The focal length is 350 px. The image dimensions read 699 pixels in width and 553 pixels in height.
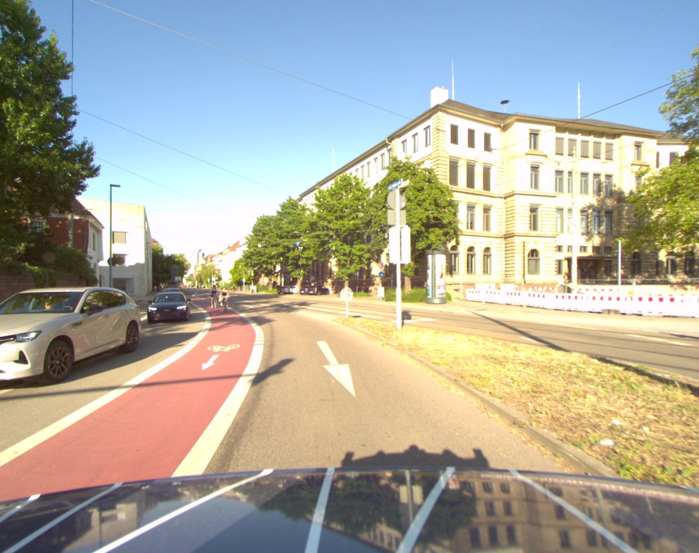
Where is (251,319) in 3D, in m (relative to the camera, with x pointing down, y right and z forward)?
(2.20, -5.04, 17.64)

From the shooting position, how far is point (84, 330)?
21.7ft

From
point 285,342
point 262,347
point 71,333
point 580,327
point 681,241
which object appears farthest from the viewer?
point 681,241

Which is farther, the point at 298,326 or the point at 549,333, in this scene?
the point at 298,326

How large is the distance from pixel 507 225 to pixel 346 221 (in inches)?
705

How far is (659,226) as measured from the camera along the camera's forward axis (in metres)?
30.3

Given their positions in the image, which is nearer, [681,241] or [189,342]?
[189,342]

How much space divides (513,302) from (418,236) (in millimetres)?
8599

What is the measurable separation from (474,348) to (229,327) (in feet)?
32.5

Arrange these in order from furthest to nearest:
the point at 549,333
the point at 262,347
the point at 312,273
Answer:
the point at 312,273 → the point at 549,333 → the point at 262,347

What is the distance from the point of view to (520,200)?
3931cm

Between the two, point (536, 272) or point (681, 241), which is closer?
point (681, 241)

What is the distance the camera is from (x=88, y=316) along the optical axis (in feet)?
24.3

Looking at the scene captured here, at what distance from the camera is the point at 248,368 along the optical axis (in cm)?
722

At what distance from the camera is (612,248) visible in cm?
4408

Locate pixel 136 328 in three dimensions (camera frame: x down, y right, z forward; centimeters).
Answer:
(137, -559, 892)

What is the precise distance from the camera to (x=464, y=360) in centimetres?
711

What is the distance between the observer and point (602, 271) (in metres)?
43.3

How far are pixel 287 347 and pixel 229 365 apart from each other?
228cm

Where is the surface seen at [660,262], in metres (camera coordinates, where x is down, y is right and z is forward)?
(-1.70, 39.27, 47.20)

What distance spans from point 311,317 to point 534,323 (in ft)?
33.2

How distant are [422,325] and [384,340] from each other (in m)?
5.32

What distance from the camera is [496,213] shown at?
133ft
